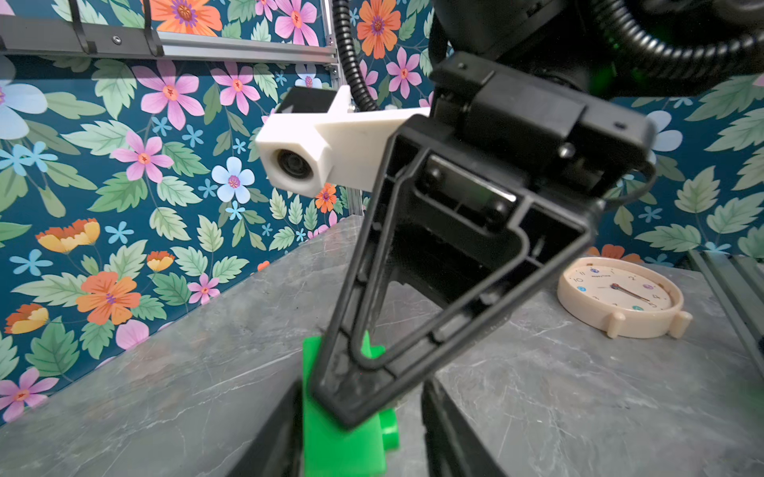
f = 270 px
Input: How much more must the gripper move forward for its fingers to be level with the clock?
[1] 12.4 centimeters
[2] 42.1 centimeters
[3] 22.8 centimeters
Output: 3
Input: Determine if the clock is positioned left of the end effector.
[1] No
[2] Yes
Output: 1
